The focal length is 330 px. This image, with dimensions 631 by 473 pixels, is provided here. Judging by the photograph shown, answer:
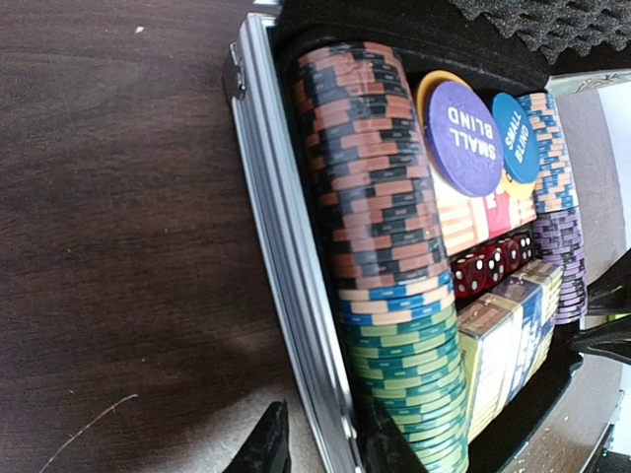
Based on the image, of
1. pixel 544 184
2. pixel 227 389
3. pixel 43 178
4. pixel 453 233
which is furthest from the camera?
pixel 544 184

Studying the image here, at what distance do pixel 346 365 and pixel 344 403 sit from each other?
0.012 meters

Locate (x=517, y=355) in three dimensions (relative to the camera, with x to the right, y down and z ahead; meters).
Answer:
(0.089, 0.050, 0.129)

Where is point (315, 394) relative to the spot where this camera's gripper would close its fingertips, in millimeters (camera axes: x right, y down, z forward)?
(-3, -7, 4)

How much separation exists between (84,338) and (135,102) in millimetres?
76

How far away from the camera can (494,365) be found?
0.116m

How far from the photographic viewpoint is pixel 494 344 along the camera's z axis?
0.368 ft

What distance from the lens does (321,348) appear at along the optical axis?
84 mm

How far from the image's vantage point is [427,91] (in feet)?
0.356

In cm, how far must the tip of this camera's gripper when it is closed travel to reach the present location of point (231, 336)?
4.0

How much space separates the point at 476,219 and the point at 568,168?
0.290ft

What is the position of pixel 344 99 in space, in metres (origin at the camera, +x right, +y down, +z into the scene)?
(0.006, -0.039, 0.082)

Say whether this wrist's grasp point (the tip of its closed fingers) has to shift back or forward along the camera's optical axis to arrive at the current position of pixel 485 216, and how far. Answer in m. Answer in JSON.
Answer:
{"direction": "forward", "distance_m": 0.040}

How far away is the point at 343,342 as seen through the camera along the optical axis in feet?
0.307

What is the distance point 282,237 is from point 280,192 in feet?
0.041

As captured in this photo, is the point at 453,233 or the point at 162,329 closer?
the point at 162,329

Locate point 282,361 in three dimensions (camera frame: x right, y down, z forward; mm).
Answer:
(-14, 40, 111)

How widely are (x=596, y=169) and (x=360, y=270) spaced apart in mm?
453

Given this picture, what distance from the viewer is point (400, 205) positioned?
84 millimetres

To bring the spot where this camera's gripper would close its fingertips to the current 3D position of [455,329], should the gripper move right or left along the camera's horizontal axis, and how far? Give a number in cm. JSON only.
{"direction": "right", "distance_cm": 4.0}

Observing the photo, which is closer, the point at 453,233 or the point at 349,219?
the point at 349,219

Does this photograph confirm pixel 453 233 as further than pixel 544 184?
No

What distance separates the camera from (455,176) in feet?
0.351

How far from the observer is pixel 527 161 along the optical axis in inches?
5.68

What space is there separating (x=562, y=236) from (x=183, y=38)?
0.209m

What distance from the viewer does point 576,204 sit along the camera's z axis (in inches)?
6.13

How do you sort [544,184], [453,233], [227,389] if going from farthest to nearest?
[544,184] > [453,233] > [227,389]
